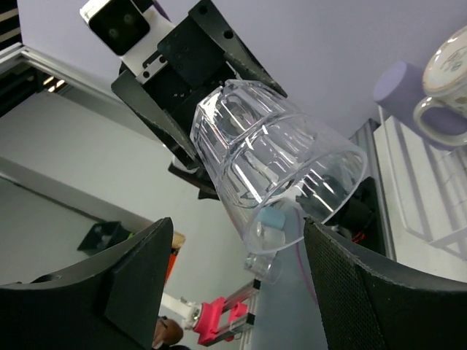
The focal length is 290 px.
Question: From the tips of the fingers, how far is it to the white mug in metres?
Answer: 0.292 m.

